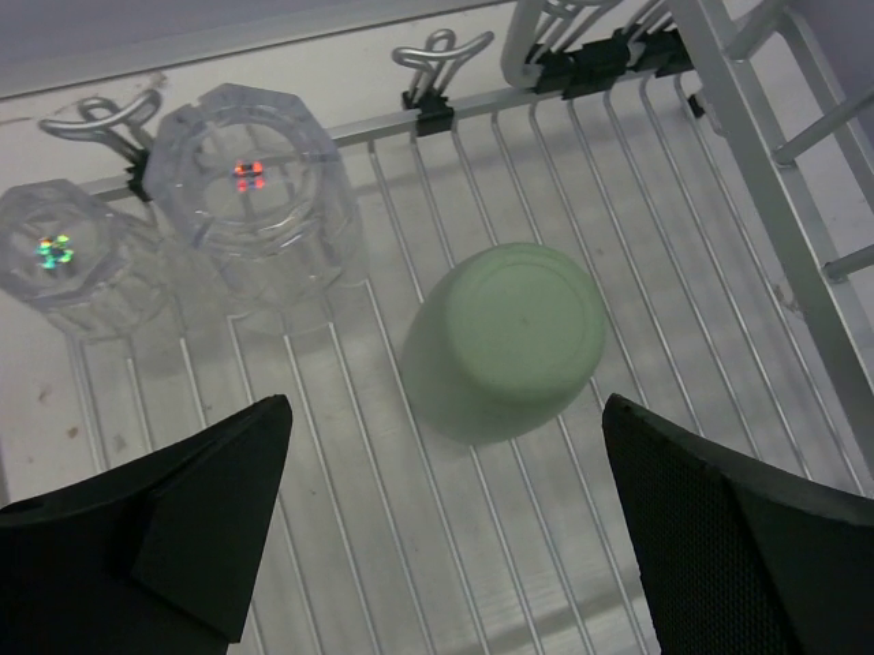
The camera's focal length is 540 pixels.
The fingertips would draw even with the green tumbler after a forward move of 2.4 cm.
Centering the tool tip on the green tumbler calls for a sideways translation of 1.9 cm to the right.
